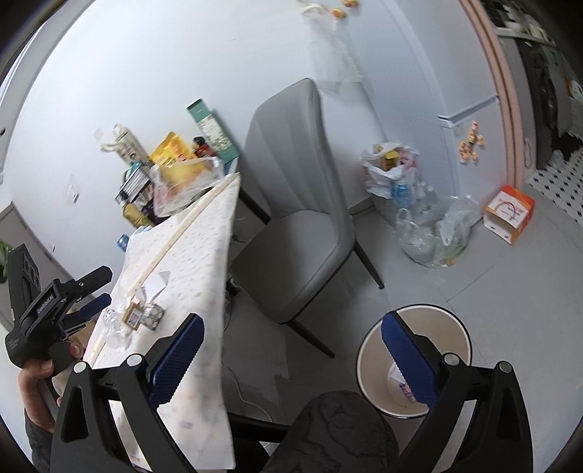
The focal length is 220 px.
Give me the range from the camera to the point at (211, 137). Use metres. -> 0.915
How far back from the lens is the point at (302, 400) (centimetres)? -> 78.2
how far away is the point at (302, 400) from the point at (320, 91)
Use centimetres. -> 143.4
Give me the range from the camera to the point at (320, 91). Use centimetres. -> 91.1
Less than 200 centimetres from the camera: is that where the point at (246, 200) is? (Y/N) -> Y.
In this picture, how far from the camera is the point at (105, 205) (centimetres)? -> 104.3
